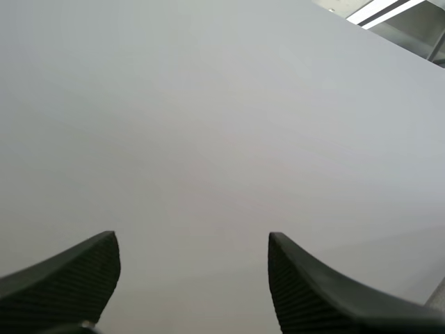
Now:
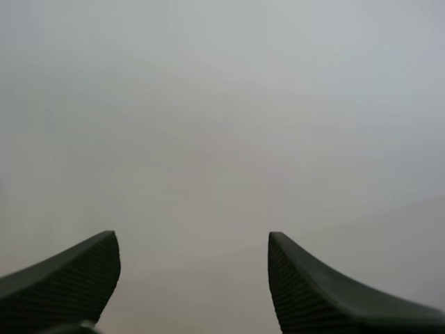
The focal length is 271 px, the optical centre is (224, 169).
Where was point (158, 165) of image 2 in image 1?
[111, 188]
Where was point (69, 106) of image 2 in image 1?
[28, 118]
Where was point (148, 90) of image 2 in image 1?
[113, 117]
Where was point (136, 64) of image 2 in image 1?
[106, 93]
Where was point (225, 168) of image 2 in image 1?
[175, 199]
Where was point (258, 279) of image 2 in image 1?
[192, 309]
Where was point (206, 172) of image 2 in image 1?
[156, 200]
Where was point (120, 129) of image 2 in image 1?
[78, 149]
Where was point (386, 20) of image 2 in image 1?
[320, 98]
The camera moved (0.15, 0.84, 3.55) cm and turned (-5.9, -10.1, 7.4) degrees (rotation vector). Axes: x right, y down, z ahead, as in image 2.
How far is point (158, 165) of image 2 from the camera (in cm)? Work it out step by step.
Match in image 1: (111, 188)
Lens distortion: small
Corrected for the turn = (111, 188) rotated by (5.9, 10.1, -7.4) degrees = (165, 170)
Disparity in x = 165 - 158 = 7 px, too small to triangulate
Depth ~ 38.6 cm
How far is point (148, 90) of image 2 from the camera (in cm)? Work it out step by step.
Match in image 1: (113, 117)
Lens distortion: small
Corrected for the turn = (113, 117) rotated by (5.9, 10.1, -7.4) degrees = (156, 103)
Disparity in y = 103 - 90 = 13 px
Pixels from centre = 103 - 169 = -66 px
Depth = (focal length * move down - pixels from centre * move ahead) / disparity = (271 * 0.84 - (-66) * 3.55) / 13 = (227.64 - (-234.3)) / 13 = 461.94 / 13 = 35.5 cm
